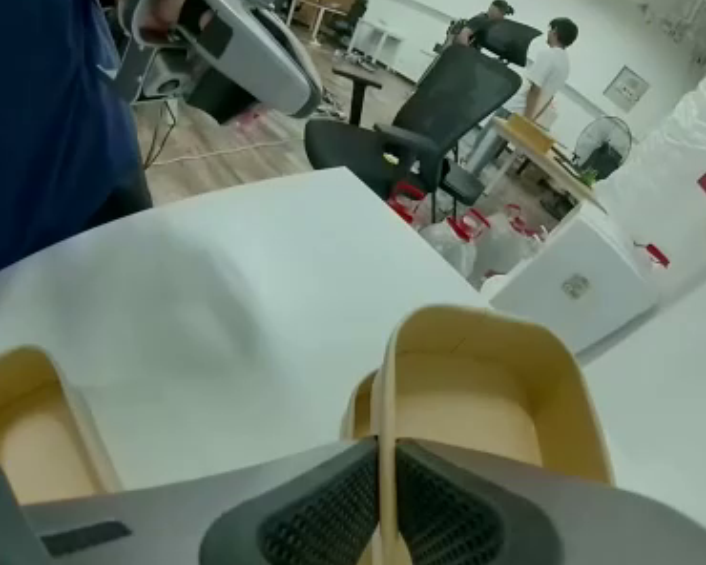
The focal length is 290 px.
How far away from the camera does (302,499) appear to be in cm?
6.3

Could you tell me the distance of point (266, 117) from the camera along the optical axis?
2.137 meters

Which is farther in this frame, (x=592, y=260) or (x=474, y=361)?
(x=592, y=260)

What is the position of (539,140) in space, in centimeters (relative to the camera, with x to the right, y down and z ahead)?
(117.4, -94.1, 153.0)

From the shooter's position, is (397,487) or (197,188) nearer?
(397,487)

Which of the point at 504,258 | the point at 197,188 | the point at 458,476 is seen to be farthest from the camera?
the point at 197,188

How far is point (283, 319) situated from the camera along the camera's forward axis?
0.234 metres

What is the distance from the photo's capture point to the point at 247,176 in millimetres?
1603

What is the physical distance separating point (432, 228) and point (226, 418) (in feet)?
3.351

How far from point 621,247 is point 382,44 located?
17.937 feet

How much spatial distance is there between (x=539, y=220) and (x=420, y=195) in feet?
9.622

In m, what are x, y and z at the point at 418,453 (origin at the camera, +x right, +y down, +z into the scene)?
(0.023, 0.062, 0.092)

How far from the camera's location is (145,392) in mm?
166

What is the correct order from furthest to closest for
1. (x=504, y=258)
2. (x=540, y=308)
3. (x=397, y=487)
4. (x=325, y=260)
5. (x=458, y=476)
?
(x=504, y=258) > (x=540, y=308) > (x=325, y=260) > (x=397, y=487) > (x=458, y=476)

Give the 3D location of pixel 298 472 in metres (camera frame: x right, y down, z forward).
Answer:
(-0.017, 0.056, 0.076)

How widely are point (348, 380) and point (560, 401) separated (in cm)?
15.0

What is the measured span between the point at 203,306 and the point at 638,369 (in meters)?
0.713

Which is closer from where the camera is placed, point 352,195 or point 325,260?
point 325,260

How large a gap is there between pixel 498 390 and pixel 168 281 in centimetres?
25.4

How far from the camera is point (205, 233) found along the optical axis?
10.28 inches

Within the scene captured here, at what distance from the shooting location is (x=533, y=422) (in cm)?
13.7

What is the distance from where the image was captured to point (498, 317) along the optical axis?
13.7 cm

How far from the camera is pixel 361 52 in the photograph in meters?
4.416
